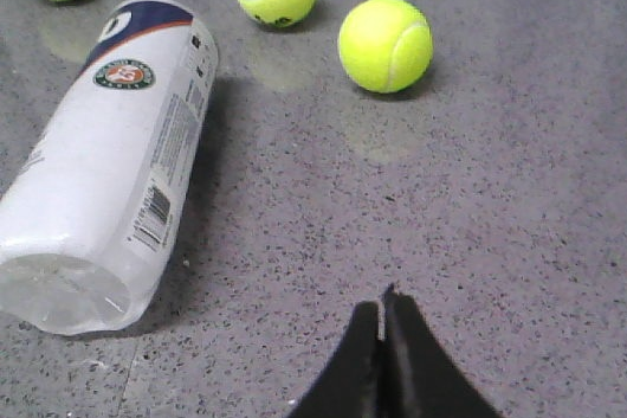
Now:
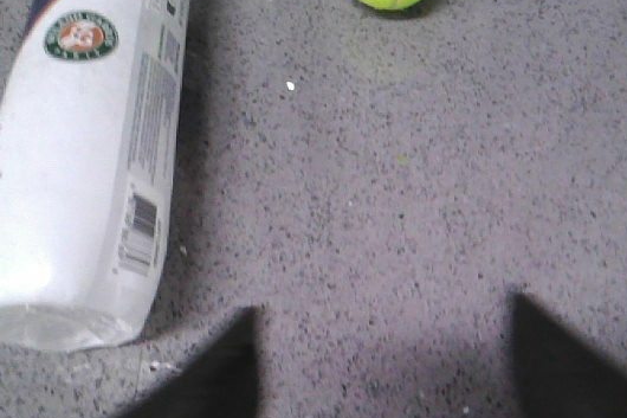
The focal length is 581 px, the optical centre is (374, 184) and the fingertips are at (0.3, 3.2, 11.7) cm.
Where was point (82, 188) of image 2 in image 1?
[111, 171]
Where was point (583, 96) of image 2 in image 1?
[551, 156]
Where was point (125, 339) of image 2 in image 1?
[126, 320]
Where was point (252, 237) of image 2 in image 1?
[251, 254]
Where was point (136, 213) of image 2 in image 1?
[153, 200]
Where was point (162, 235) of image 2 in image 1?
[172, 227]
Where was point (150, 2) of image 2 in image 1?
[184, 63]
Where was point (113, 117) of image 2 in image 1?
[143, 129]
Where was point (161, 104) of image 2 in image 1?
[184, 133]
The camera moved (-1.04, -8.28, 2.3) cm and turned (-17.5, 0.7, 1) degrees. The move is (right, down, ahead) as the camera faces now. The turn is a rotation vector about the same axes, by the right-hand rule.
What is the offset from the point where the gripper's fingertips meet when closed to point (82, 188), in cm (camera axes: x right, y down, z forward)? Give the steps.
Same point in image 1: (111, 171)
Lens distortion: small
With the camera's turn undone = (111, 171) rotated by (17.5, -0.7, -1) degrees = (86, -9)
Shift in y = -9 - 188 = -197 px
Pixels from centre = -9 - 184 = -193 px
Depth = (focal length × move down - pixels from centre × move ahead) / shift = (581 × (-8.28) - (-193) × 2.3) / (-197) = (-4810.68 - (-443.9)) / (-197) = -4366.78 / (-197) = 22.2 cm
Right of the camera = (x - centre x) × depth / focal length = (82 - 374) × 22.2 / 581 = -11.2 cm
Down from the camera = (y - centre y) × depth / focal length = (188 - 184) × 22.2 / 581 = 0.2 cm
Offset = (right, down, depth) - fingertips = (-11.2, 0.2, 22.2) - (0.3, 3.2, 11.7) = (-11.5, -3.0, 10.5) cm
If I closed now, would that point be between the fingertips? no
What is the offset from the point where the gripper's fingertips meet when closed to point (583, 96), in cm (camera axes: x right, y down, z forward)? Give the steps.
Same point in image 1: (551, 156)
Lens distortion: small
With the camera's turn undone = (551, 156) rotated by (17.5, -0.7, -1) degrees = (552, -33)
Shift in y = -33 - 96 = -129 px
Pixels from centre = -33 - 184 = -217 px
Depth = (focal length × move down - pixels from centre × move ahead) / shift = (581 × (-8.28) - (-217) × 2.3) / (-129) = (-4810.68 - (-499.1)) / (-129) = -4311.58 / (-129) = 33.4 cm
Right of the camera = (x - centre x) × depth / focal length = (583 - 374) × 33.4 / 581 = 12.0 cm
Down from the camera = (y - centre y) × depth / focal length = (96 - 184) × 33.4 / 581 = -5.1 cm
Offset = (right, down, depth) - fingertips = (12.0, -5.1, 33.4) - (0.3, 3.2, 11.7) = (11.7, -8.3, 21.7) cm
If I closed now, would that point be between the fingertips? no
